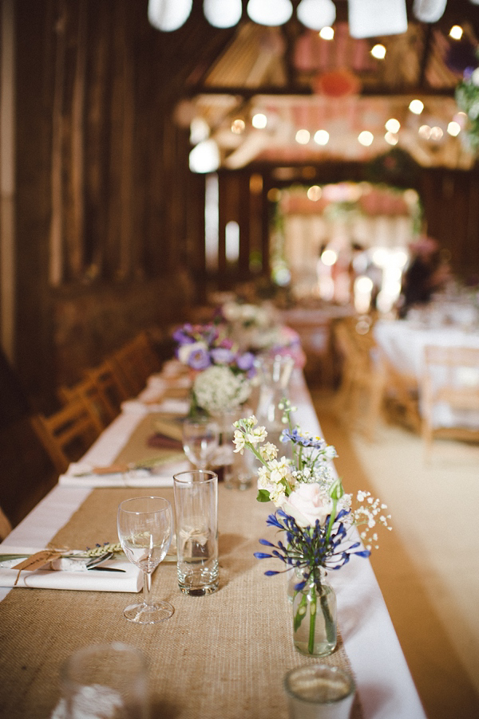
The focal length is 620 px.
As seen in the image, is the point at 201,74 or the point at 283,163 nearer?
the point at 201,74

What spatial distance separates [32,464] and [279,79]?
37.2ft

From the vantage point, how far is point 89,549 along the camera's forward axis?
1261 mm

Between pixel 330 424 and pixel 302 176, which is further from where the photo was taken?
pixel 302 176

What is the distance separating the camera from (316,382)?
7.72 metres

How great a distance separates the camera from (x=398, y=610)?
2568mm

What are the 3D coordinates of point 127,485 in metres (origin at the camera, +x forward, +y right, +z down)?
(1.67, -0.30, 0.34)

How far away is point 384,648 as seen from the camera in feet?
3.24

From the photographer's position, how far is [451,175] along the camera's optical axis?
12.6 m

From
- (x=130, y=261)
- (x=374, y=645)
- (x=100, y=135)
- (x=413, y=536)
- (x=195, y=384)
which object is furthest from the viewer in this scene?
(x=130, y=261)

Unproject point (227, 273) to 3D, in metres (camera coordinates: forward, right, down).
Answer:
(12.51, -0.23, -1.76)

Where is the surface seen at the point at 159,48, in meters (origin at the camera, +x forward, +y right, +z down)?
(7.05, -0.92, -3.56)

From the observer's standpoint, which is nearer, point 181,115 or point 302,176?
point 181,115

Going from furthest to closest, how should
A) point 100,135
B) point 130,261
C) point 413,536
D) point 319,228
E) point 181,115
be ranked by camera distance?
1. point 319,228
2. point 181,115
3. point 130,261
4. point 100,135
5. point 413,536

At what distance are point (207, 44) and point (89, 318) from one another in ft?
13.9

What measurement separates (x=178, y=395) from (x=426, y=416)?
7.14 feet

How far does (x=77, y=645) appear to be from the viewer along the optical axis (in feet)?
3.21

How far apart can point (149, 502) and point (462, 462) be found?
3.89 meters

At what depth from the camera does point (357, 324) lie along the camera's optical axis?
6234 millimetres

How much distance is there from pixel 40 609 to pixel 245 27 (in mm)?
10545

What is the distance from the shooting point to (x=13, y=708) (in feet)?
2.77

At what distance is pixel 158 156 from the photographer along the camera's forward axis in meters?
7.93

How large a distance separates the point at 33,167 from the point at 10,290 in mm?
763
